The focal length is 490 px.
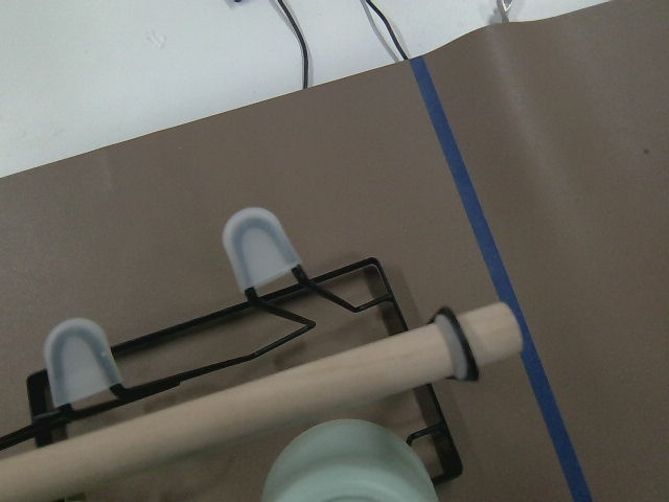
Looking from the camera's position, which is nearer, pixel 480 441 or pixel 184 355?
pixel 480 441

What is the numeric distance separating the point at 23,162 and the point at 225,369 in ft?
0.895

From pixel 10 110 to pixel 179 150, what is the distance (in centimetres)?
20.6

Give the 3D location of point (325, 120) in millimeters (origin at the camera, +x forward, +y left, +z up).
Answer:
(341, 6, 93)

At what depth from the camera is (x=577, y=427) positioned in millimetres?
282

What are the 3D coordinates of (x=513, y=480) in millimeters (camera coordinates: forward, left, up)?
(277, -103, -130)

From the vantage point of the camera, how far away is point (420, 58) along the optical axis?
1.143ft

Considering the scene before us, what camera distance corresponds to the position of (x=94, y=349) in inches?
5.83

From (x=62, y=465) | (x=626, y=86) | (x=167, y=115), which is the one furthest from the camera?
(x=167, y=115)

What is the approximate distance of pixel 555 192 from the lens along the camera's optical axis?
317mm

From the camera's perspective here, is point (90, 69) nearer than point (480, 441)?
No

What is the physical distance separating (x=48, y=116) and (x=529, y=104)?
15.68 inches

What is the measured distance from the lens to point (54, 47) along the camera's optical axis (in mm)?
446

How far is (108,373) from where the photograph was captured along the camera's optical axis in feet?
0.484

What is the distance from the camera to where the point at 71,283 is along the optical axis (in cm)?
32.6

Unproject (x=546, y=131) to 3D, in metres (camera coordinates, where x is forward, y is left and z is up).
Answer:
(0.328, -0.143, 0.082)

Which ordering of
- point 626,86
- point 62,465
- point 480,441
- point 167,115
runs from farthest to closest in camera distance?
point 167,115, point 626,86, point 480,441, point 62,465

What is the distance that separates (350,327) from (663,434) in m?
0.190

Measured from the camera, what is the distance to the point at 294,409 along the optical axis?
127 mm

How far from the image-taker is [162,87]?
0.427 meters

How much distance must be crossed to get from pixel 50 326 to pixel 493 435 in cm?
28.9

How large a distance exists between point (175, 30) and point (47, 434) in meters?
0.348

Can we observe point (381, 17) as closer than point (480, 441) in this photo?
No
